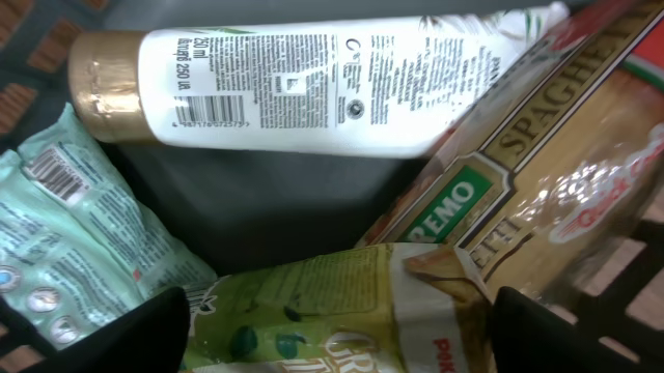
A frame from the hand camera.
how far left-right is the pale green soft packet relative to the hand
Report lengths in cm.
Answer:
10.9 left
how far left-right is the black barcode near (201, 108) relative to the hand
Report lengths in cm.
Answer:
5.1 left
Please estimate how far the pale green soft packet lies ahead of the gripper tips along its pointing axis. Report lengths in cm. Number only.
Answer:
5.3
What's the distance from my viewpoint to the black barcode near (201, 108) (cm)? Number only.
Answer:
13.2
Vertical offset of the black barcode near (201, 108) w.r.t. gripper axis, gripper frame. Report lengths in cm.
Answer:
4.2 up
